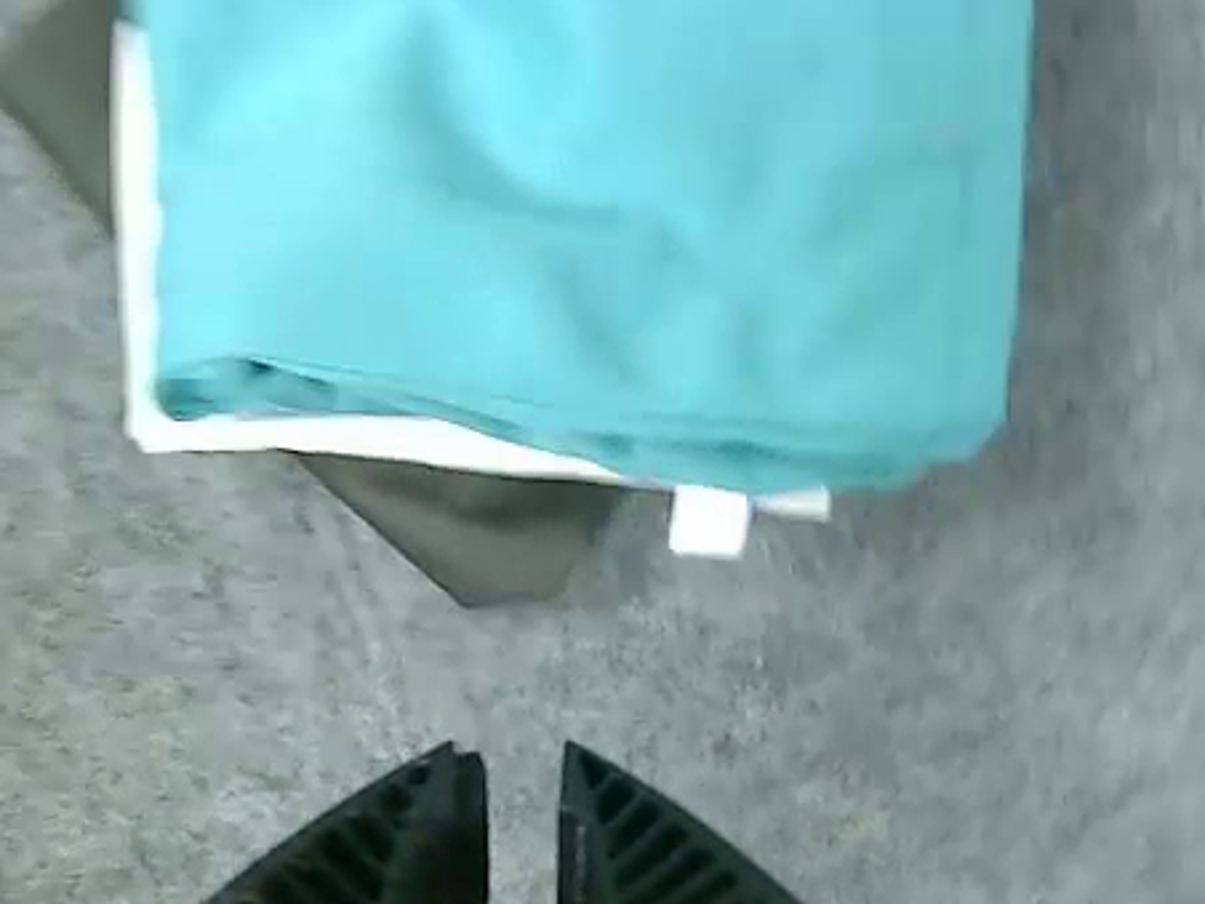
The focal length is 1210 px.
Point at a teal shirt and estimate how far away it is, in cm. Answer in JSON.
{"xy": [577, 206], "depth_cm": 21.6}
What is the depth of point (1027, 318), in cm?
28.2
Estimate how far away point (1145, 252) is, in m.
0.284
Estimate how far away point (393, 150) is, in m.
0.213
